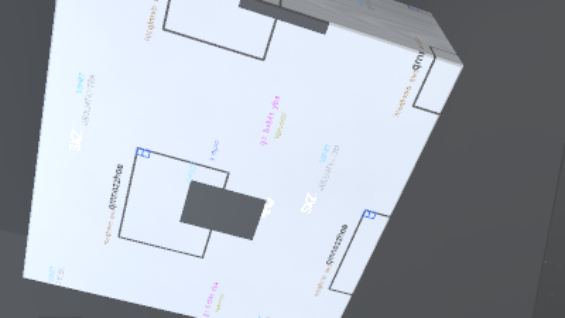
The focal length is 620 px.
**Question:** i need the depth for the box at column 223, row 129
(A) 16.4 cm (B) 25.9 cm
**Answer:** B

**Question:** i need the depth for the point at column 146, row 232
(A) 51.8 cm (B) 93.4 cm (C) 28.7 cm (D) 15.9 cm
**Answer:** C

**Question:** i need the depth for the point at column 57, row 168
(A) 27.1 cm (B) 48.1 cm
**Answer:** A

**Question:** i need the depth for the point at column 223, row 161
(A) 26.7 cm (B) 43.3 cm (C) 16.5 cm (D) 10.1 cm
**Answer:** A

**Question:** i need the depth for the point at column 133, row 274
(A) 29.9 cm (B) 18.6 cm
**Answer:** A

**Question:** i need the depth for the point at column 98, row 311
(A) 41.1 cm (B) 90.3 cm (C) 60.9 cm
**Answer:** A

